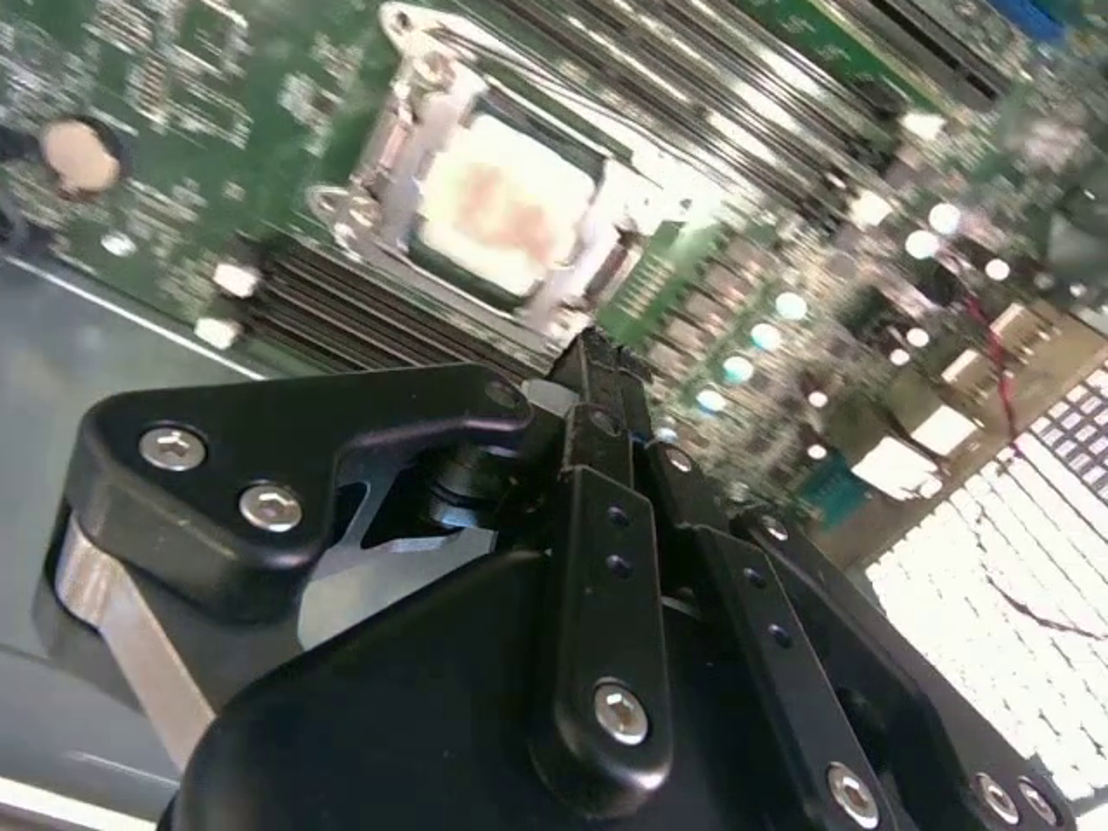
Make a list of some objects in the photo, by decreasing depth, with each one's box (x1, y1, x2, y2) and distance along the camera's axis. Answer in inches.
- thin red wire: [966, 294, 1020, 454]; 8.4 in
- green motherboard: [0, 0, 1108, 521]; 8.1 in
- perforated metal grille: [867, 370, 1108, 814]; 7.4 in

